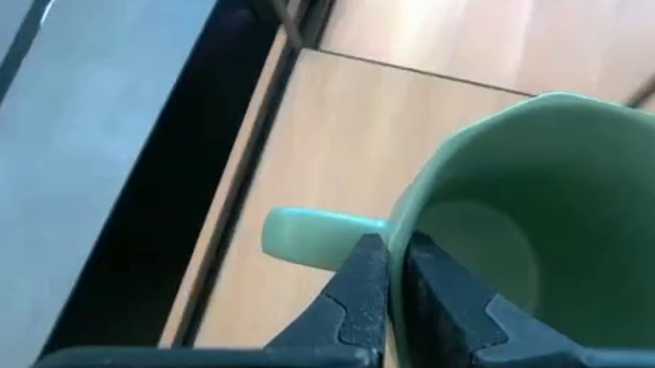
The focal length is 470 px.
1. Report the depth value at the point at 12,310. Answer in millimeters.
about 1173 mm
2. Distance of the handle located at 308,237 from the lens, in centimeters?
about 11.1 cm
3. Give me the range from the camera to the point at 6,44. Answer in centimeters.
about 140.5 cm
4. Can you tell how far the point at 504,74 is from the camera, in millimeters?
about 323 mm
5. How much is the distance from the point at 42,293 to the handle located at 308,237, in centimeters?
about 129.0 cm
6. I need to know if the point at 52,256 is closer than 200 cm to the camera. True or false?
true
